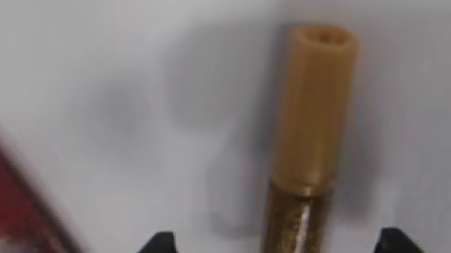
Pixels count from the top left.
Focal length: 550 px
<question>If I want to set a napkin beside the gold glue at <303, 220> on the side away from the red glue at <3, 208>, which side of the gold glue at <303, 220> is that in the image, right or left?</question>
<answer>Right</answer>
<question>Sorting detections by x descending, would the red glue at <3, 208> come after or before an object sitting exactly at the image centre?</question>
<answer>After</answer>
